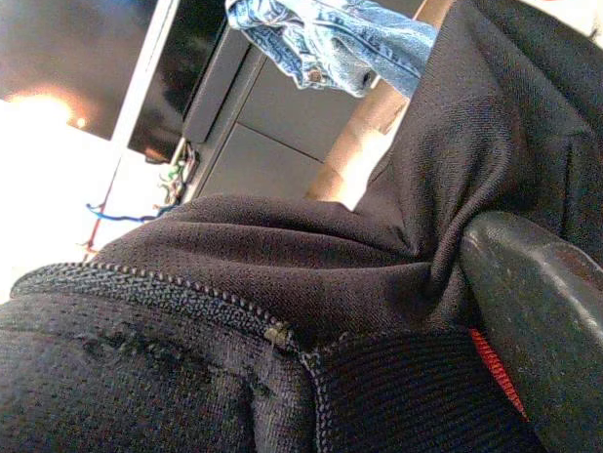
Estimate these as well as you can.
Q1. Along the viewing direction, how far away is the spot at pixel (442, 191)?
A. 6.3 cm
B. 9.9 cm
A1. B.

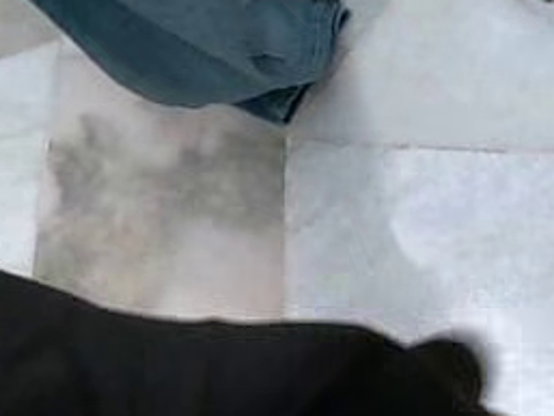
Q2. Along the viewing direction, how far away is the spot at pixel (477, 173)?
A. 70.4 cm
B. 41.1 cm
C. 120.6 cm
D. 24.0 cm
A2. A.

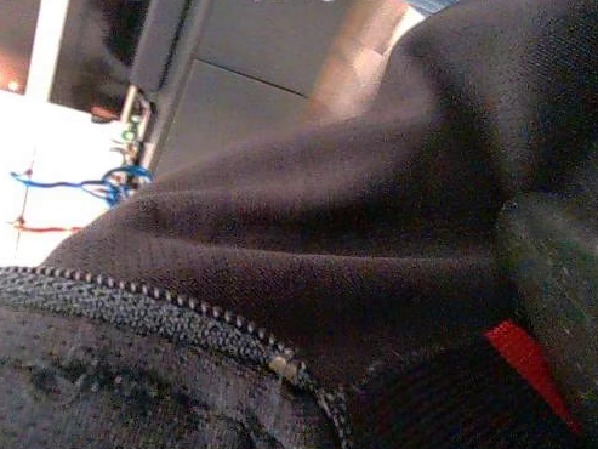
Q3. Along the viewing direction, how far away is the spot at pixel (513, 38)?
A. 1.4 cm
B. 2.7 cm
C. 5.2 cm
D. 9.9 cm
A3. D.

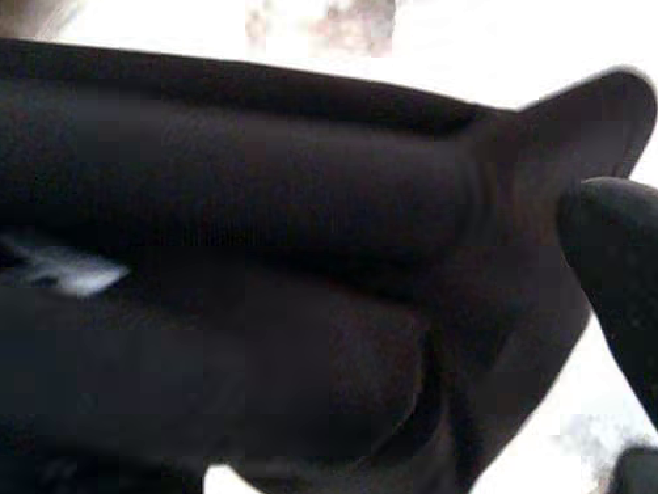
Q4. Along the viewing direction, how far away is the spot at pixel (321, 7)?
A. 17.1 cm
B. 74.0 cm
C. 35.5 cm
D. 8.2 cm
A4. B.

